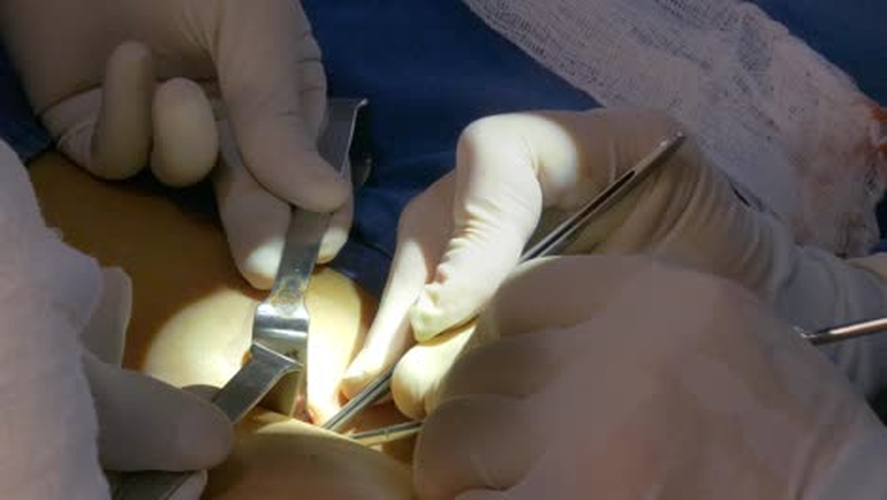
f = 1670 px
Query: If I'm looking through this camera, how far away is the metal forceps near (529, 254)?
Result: 476 mm
